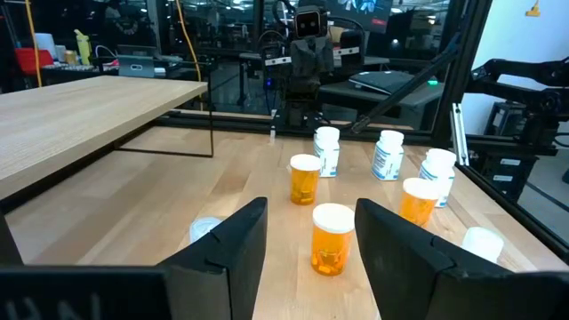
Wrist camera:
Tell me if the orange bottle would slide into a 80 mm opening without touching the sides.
yep
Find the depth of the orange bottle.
290 mm
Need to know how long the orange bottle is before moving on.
77 mm
